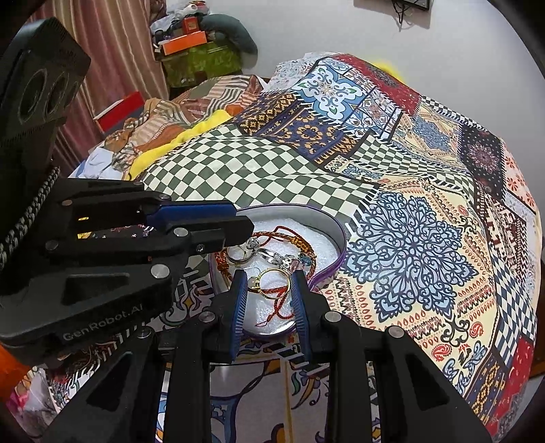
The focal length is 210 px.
shallower of the green box at column 201, row 65 and the round tin at column 336, row 235: the round tin
shallower of point column 181, row 177 and point column 99, row 163: point column 181, row 177
shallower of point column 332, row 121 and point column 132, row 252: point column 132, row 252
shallower of point column 134, row 254 and point column 293, row 48: point column 134, row 254
distance from camera to point column 114, row 246: 6.7 cm
